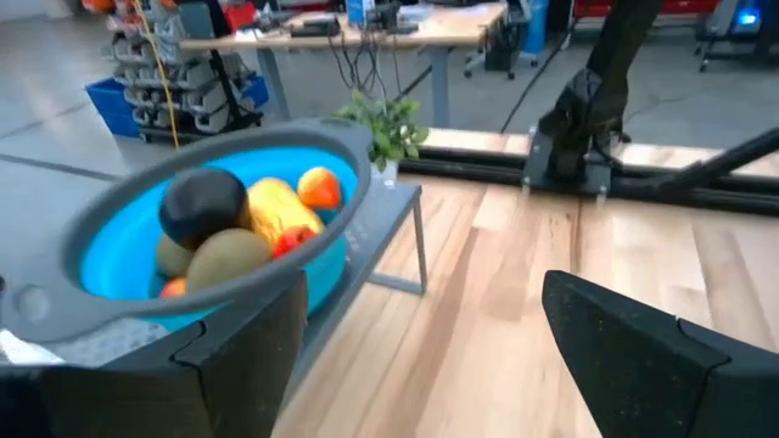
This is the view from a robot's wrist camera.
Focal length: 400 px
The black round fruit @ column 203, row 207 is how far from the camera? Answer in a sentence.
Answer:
The camera sees the black round fruit @ column 203, row 207 at a depth of 24.0 cm.
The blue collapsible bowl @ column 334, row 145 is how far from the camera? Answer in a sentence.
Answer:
The camera sees the blue collapsible bowl @ column 334, row 145 at a depth of 30.3 cm.
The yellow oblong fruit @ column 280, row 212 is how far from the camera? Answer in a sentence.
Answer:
The camera sees the yellow oblong fruit @ column 280, row 212 at a depth of 28.0 cm.
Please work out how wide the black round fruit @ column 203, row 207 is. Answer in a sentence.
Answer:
A gripper closing on the black round fruit @ column 203, row 207 needs an opening of about 5.4 cm.
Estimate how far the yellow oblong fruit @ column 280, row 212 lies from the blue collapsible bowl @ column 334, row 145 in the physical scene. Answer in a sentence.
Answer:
In the real scene, the blue collapsible bowl @ column 334, row 145 and the yellow oblong fruit @ column 280, row 212 are separated by 6.7 cm, point to point.
